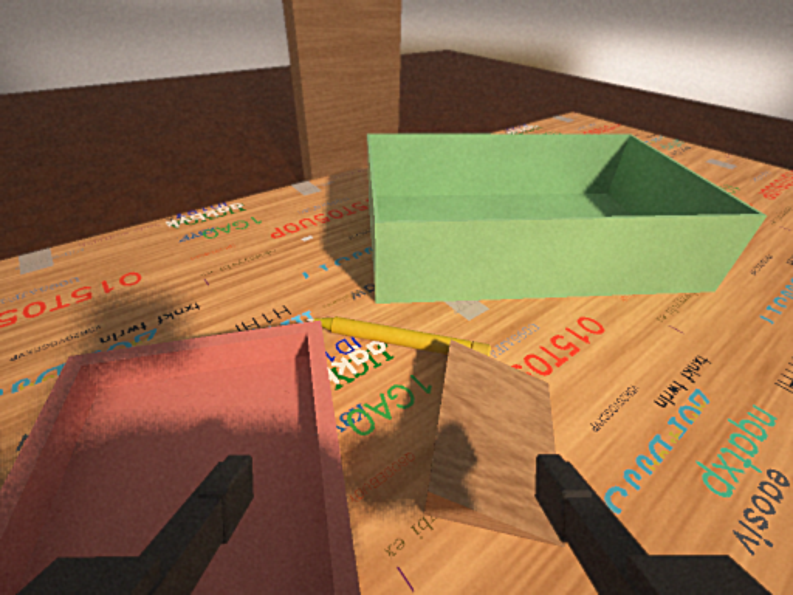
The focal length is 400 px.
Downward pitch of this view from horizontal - 39 deg
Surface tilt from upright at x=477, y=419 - 70 deg
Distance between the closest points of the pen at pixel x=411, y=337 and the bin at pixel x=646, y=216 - 23 mm
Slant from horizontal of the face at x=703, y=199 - 90 deg
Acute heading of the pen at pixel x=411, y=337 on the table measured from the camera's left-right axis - 13 deg
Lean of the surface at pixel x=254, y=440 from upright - 90 deg
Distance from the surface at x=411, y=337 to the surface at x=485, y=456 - 69 mm
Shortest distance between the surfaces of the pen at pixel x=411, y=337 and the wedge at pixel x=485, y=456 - 4 mm
